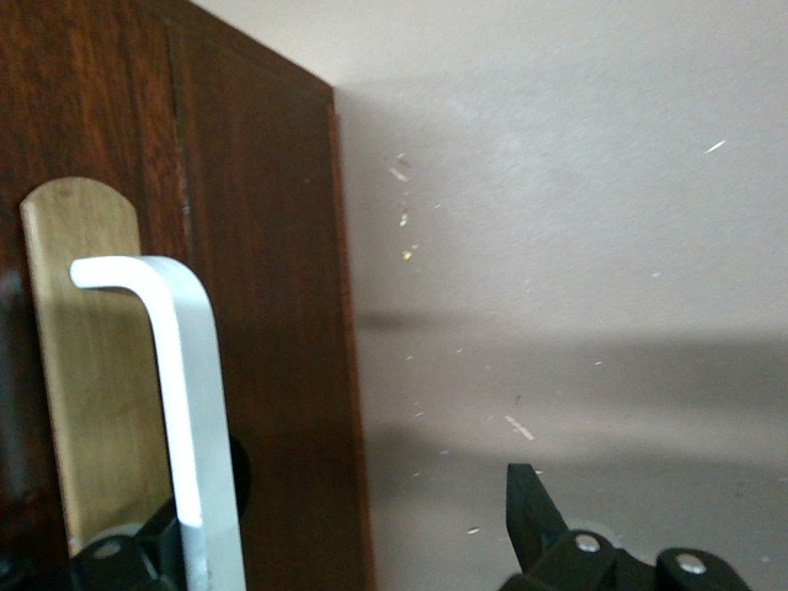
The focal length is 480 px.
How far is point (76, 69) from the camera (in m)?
0.127
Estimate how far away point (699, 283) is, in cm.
19.9
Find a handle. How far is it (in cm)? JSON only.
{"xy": [174, 296], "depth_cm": 10.9}
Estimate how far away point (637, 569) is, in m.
0.102
